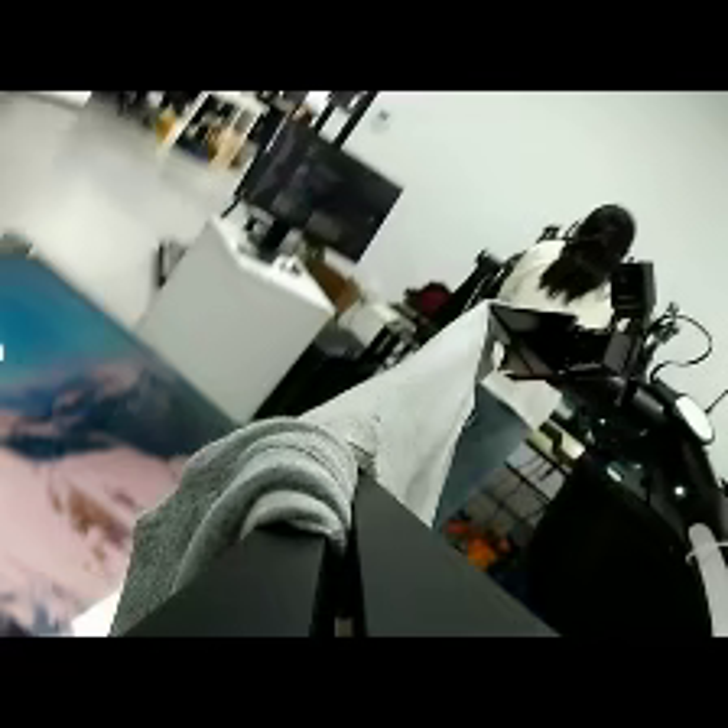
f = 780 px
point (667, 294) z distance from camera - 136.0 inches
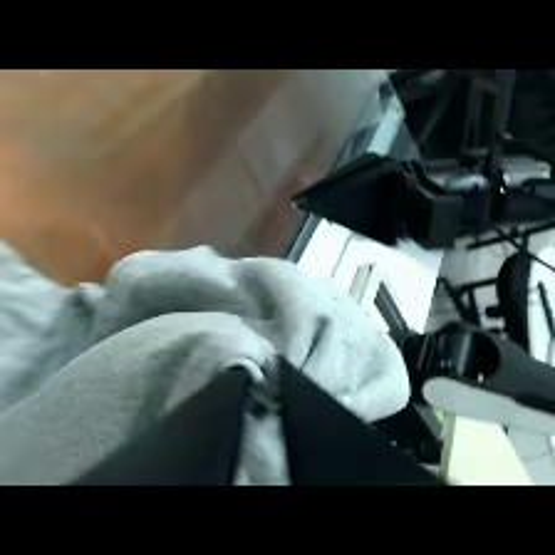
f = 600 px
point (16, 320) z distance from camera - 15.5 inches
